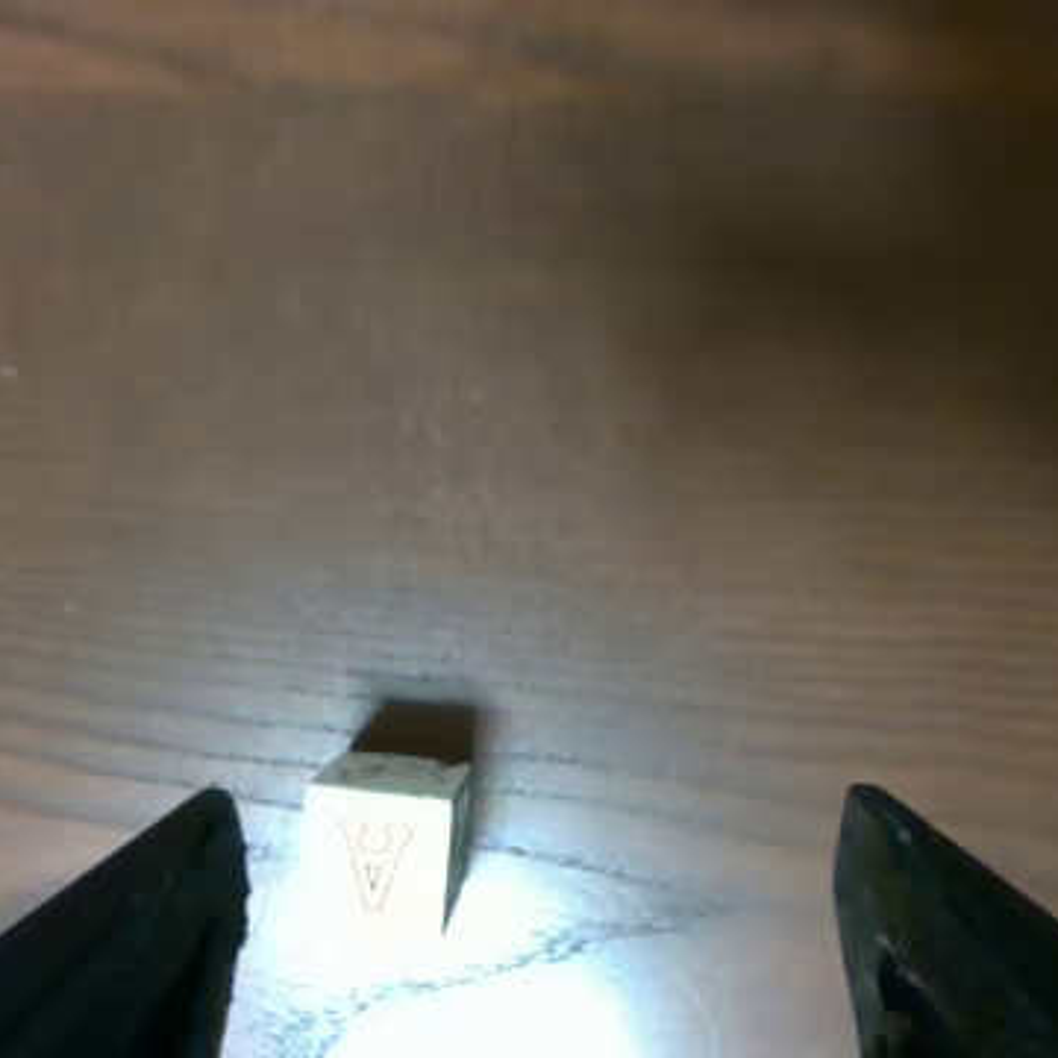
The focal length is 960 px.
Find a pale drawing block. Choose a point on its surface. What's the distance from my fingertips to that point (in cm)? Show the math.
Where the fingertips would meet: at (524, 875), depth ≈ 9.5 cm
Pale drawing block: at (389, 803), depth ≈ 19.2 cm
Forward = object depth - fingertip depth = 19.2 - 9.5 = 9.7 cm
Right of the fingertips ≈ -2.7 cm
Down from the fingertips ≈ 2.1 cm
Total distance = sqrt(forward^2 + right^2 + down^2) = sqrt(9.7^2 + (-2.7)^2 + 2.1^2) = 10.3 cm
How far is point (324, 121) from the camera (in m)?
0.223
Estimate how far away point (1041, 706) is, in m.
0.210
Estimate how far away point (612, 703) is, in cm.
21.8
